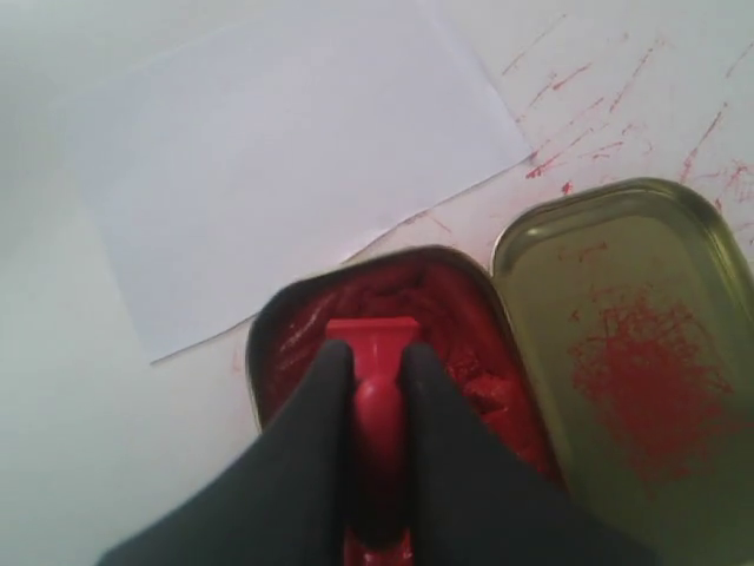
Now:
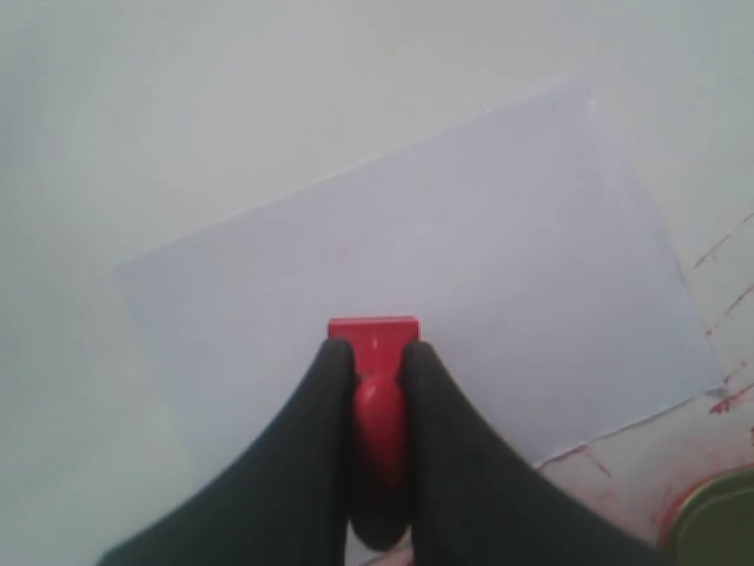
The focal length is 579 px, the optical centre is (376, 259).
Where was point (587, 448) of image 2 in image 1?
[429, 212]
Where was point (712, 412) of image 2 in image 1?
[527, 177]
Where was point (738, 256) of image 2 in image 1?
[534, 65]
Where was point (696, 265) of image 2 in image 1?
[502, 74]
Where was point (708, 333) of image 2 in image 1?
[517, 120]
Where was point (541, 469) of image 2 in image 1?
[393, 231]
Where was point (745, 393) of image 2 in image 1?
[552, 161]
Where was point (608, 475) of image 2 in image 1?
[448, 231]
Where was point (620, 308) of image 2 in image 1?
[446, 108]
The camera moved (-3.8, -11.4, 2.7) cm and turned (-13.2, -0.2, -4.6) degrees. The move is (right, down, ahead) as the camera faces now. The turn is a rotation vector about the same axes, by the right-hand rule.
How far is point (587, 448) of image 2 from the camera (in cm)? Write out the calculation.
In image 1: (429, 212)
Lens distortion: small
With the camera's turn undone = (429, 212) rotated by (13.2, 0.2, 4.6) degrees = (443, 78)
Shift in y = 78 − 448 = -370 px
Pixels from centre = 78 − 259 = -181 px
Depth = (focal length × move down − pixels from centre × move ahead) ÷ shift = (579 × (-11.4) − (-181) × 2.7) ÷ (-370) = (-6600.6 − (-488.7)) ÷ (-370) = -6111.9 ÷ (-370) = 16.5 cm
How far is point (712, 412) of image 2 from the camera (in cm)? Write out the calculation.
In image 1: (527, 177)
Lens distortion: small
With the camera's turn undone = (527, 177) rotated by (13.2, 0.2, 4.6) degrees = (550, 47)
Shift in y = 47 − 412 = -365 px
Pixels from centre = 47 − 259 = -212 px
Depth = (focal length × move down − pixels from centre × move ahead) ÷ shift = (579 × (-11.4) − (-212) × 2.7) ÷ (-365) = (-6600.6 − (-572.4)) ÷ (-365) = -6028.2 ÷ (-365) = 16.5 cm
